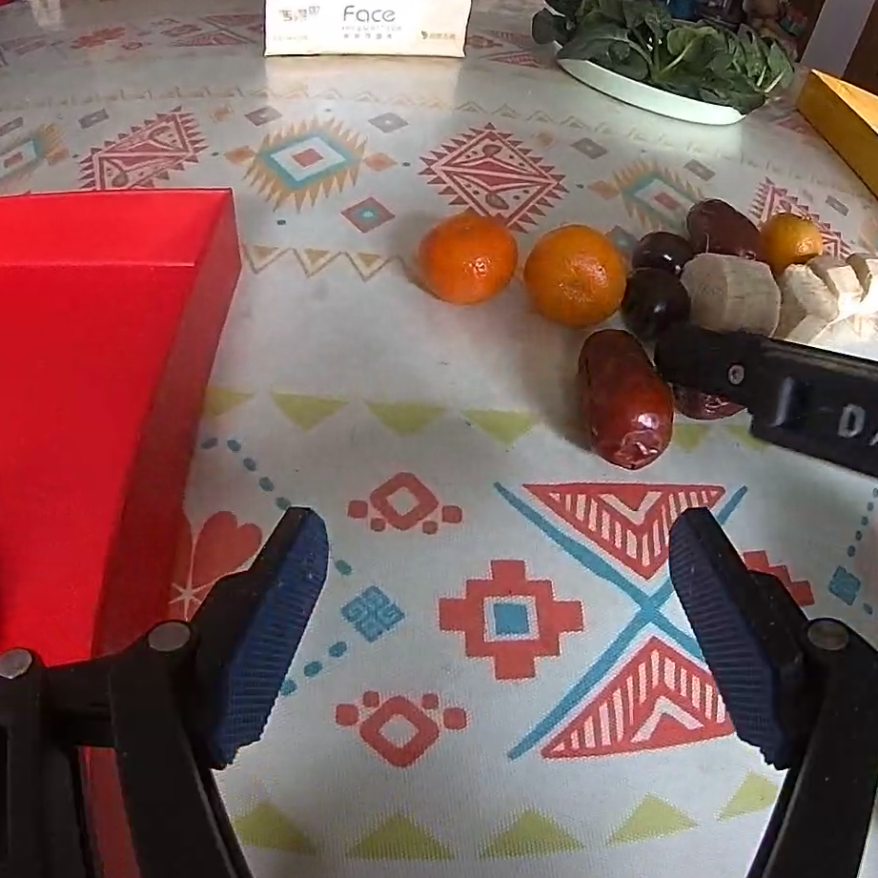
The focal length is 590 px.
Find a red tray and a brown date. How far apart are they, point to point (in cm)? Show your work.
Red tray: pixel (16, 335), depth ≈ 16.0 cm
Brown date: pixel (625, 399), depth ≈ 16.2 cm
Offset in the image plane ≈ 21.2 cm
Depth offset = 16.2 - 16.0 = 0.2 cm
Total distance = √(offset in the image plane² + depth offset²) = √(21.2² + 0.2²) = 21.2 cm
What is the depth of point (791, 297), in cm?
21.9
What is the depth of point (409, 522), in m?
0.15
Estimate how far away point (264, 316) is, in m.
0.19
